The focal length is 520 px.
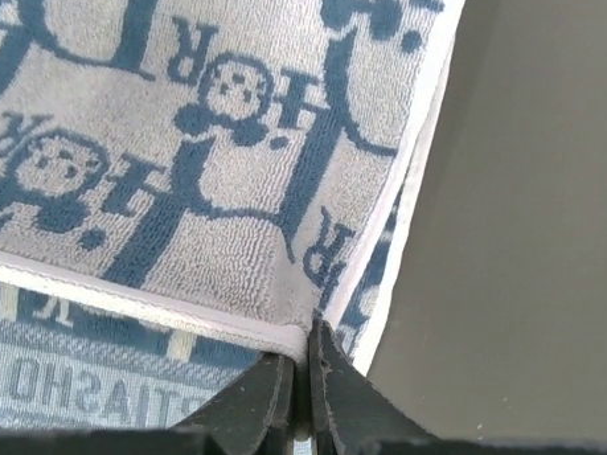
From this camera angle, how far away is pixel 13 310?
0.199 metres

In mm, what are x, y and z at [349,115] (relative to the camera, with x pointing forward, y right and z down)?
(187, 17, -39)

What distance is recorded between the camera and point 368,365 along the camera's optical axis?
0.656 ft

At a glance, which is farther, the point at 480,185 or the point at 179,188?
the point at 480,185

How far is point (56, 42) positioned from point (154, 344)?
0.115 metres

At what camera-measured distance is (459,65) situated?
0.649ft

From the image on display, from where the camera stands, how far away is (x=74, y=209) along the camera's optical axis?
16.2cm

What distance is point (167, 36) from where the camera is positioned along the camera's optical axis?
0.626ft

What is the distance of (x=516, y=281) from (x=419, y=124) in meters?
0.073

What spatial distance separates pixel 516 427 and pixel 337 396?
149mm

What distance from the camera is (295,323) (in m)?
0.139

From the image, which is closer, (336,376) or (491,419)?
(336,376)

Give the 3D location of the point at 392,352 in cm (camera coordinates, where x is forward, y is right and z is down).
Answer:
(20.2, 3.5, 5.0)

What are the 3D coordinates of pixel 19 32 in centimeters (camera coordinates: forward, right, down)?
(19.1, -10.1, -6.9)

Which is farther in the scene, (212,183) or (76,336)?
(76,336)

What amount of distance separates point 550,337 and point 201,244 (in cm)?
14.2

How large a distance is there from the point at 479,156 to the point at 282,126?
77 mm

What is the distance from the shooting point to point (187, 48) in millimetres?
190

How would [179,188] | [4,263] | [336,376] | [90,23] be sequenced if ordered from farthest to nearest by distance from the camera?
1. [90,23]
2. [179,188]
3. [4,263]
4. [336,376]

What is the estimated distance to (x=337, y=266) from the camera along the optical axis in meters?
0.172

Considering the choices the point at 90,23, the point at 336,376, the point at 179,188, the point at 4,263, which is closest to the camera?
the point at 336,376

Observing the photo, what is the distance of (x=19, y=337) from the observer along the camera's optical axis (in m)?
0.200

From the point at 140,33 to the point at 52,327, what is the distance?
115 millimetres
